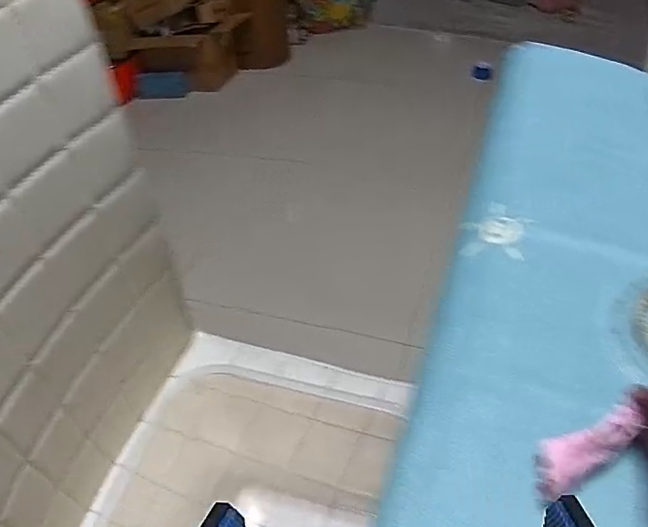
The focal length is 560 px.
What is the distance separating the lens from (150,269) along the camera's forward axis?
0.545 meters

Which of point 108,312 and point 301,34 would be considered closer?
point 108,312

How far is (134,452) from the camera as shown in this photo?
0.558 meters

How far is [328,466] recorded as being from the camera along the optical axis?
0.504 metres

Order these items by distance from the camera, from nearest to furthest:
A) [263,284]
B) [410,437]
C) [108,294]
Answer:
[410,437], [108,294], [263,284]

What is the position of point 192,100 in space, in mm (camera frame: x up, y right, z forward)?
(629, -505, 2043)

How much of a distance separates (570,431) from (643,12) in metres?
3.661

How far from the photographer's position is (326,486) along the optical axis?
1.652ft

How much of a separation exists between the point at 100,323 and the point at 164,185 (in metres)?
1.245

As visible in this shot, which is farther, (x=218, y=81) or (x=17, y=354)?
(x=218, y=81)

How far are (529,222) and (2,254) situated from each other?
0.369 meters

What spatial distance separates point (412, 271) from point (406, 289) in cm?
5.9

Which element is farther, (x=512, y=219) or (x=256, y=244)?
(x=256, y=244)

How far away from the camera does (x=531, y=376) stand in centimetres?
24.2

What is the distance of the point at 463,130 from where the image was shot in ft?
5.825

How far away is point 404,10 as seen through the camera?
2.630 metres

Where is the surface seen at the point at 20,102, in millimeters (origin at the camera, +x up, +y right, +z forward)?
(127, -225, 360)

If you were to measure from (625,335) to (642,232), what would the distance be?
91 mm

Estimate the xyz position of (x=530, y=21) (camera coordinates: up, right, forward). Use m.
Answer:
(1.285, 1.000, 2.553)

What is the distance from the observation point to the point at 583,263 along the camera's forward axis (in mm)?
291

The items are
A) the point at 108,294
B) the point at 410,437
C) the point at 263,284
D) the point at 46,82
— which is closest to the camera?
the point at 410,437

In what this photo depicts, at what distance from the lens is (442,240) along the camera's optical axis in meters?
1.404

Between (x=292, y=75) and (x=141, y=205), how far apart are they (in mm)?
1766
